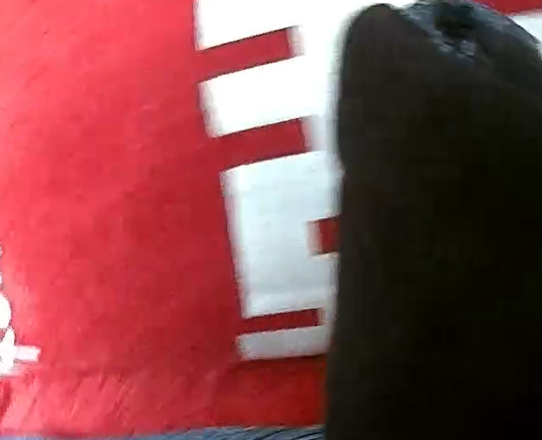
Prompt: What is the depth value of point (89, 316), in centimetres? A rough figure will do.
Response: Approximately 31 cm.

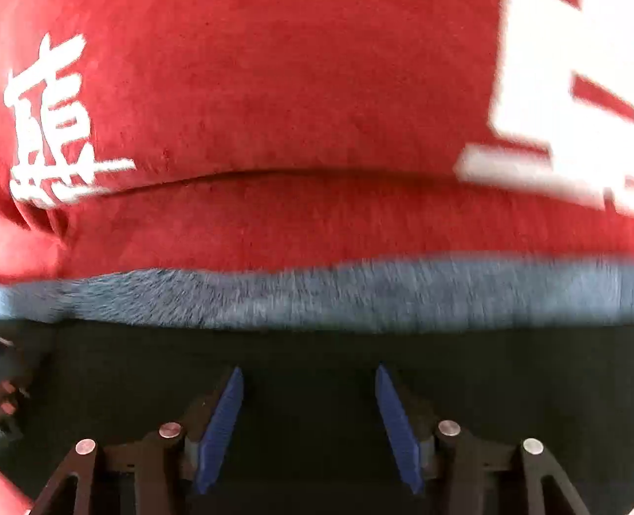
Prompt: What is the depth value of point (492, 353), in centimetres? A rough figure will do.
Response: Approximately 13 cm.

